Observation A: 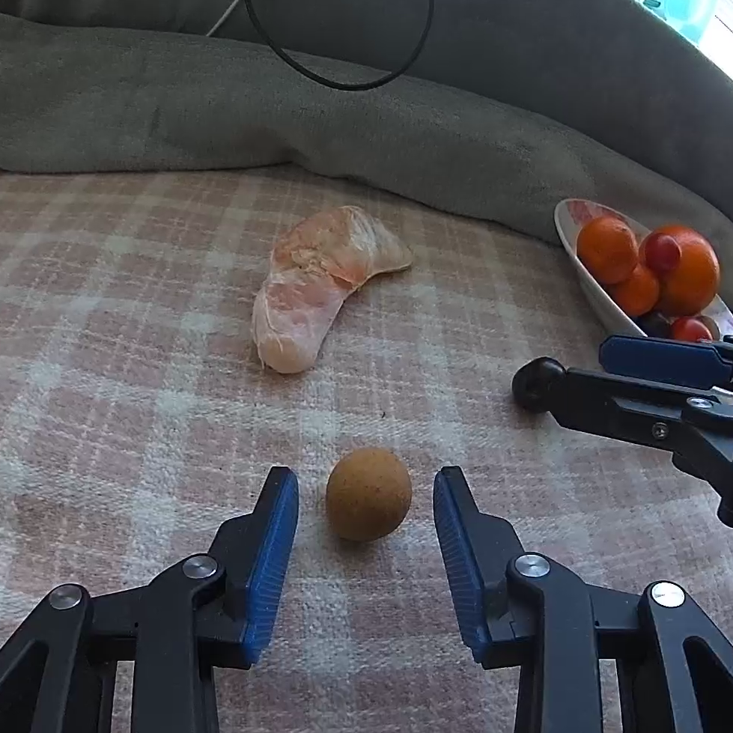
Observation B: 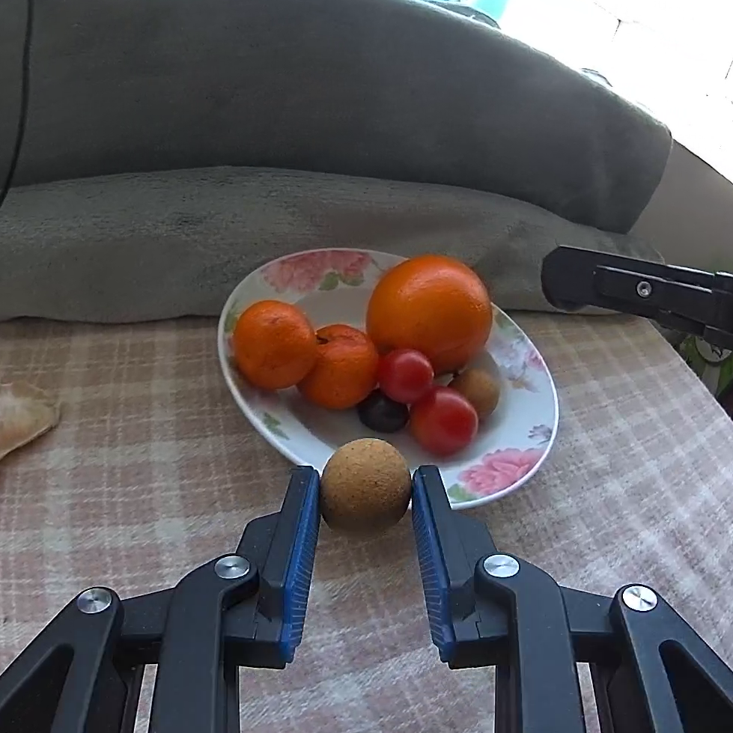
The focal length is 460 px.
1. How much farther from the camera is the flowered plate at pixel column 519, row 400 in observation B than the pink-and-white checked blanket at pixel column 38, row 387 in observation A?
11 centimetres
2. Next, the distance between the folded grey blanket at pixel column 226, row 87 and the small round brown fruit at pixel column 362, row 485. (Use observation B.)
22 centimetres
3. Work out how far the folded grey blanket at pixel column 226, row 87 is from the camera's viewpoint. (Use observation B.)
21 centimetres
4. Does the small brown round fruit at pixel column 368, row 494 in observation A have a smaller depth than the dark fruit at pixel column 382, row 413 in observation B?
yes
